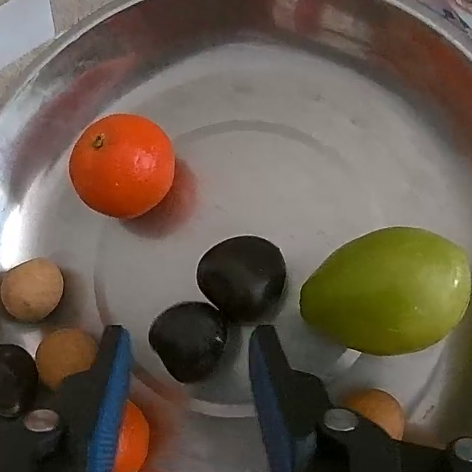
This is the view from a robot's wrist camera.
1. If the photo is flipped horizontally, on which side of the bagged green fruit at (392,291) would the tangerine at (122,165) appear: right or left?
right
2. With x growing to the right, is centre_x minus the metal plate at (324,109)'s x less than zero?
yes
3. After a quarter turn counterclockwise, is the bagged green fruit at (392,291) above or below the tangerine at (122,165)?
above
